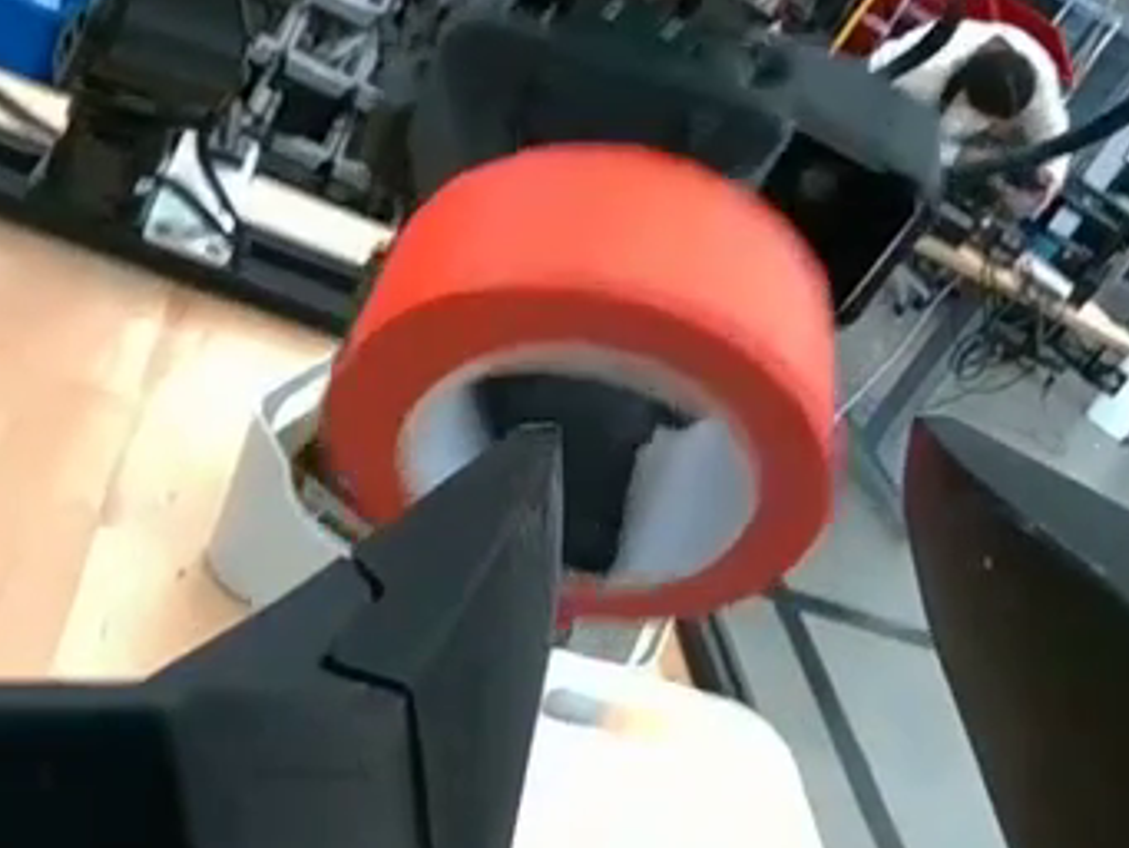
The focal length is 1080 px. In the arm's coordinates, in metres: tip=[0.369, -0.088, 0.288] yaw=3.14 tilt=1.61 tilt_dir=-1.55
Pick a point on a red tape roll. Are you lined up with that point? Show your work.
Red tape roll: pixel (597, 266)
Going straight down, the gripper lands: below the picture
Gap right in the picture ≈ -0.019 m
Gap up in the picture ≈ 0.023 m
Picture right, in the arm's axes = (cos(yaw), sin(yaw)) = (cos(3.14), sin(3.14)) = (-1.000, 0.002)
Picture up, in the arm's axes = (-sin(yaw), cos(yaw)) = (-0.002, -1.000)
Move = gap right · picture right + gap up · picture up = -0.019 · (-1.000, 0.002) + 0.023 · (-0.002, -1.000) = (0.019, -0.023) m
New position = tip + move = (0.369, -0.088) + (0.019, -0.023) = (0.388, -0.111) m
Length of the move = √(0.019² + (-0.023)²) = 0.030 m
Lined up (within 0.02 m)? 0.030 ≥ 0.02, so no
